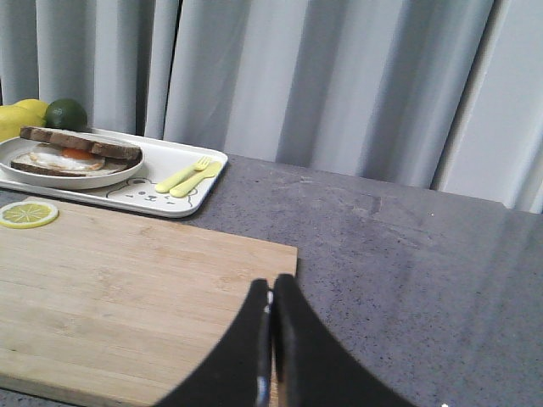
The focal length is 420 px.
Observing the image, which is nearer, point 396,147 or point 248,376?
point 248,376

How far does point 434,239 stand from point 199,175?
36.6 cm

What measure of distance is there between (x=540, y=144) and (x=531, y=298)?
1.137 feet

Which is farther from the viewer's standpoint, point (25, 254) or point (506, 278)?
point (506, 278)

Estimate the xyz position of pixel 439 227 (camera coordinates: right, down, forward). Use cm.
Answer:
(26.1, 5.2, 64.5)

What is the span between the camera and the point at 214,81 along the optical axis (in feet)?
2.63

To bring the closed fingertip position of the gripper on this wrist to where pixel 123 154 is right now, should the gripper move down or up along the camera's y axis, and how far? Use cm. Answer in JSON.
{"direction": "up", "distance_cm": 8.7}

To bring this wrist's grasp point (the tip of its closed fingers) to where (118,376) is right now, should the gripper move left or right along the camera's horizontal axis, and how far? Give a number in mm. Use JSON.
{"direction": "left", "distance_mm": 107}

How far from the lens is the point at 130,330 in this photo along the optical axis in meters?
0.33

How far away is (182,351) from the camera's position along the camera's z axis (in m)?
0.32

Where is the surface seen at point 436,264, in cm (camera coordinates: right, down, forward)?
(21.4, 9.0, 53.6)

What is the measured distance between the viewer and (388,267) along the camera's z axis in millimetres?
511

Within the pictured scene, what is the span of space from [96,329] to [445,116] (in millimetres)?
667

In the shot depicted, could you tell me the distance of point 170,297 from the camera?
1.225 ft

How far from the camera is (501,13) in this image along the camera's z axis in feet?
2.20

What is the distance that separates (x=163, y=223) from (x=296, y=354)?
43.4cm

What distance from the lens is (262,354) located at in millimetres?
77

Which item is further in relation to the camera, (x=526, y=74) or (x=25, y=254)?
(x=526, y=74)

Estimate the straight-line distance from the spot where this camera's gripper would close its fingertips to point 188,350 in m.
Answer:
0.23

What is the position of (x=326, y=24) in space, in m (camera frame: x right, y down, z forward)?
(0.100, -0.295, 0.731)

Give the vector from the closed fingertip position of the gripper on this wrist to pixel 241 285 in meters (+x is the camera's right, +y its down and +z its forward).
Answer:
(-0.030, 0.057, 0.289)

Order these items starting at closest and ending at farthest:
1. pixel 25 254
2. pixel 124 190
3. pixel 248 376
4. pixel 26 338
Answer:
1. pixel 248 376
2. pixel 26 338
3. pixel 25 254
4. pixel 124 190

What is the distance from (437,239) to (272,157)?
34.7 centimetres

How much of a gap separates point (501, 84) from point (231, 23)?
0.48 metres

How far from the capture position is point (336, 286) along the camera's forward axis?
0.46 metres

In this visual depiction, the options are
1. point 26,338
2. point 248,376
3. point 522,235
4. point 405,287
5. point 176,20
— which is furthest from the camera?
point 176,20

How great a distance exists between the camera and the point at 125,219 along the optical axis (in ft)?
1.59
